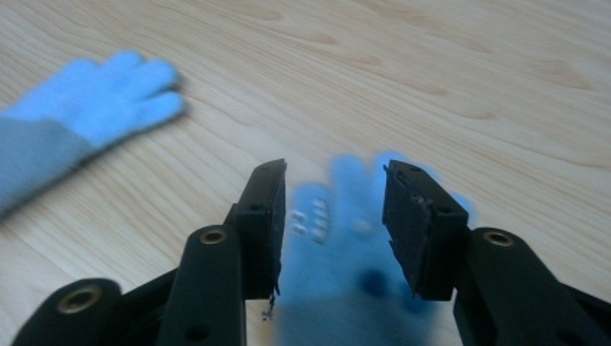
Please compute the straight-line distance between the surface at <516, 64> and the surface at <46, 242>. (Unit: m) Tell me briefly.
My estimate is 0.306 meters.
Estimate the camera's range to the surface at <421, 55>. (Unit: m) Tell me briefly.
Maybe 0.222 meters.
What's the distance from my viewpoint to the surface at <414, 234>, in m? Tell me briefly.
Depth: 0.076 meters.
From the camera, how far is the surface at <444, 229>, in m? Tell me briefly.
About 0.069 meters from the camera.
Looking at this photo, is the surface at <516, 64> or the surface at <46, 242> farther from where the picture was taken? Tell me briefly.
The surface at <516, 64> is the farther one.
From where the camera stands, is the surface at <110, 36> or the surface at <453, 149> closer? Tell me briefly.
The surface at <453, 149>, it seems.
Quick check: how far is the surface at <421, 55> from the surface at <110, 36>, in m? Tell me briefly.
They're about 0.225 meters apart.
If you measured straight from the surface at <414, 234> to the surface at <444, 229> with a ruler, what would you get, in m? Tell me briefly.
Somewhere around 0.009 meters.
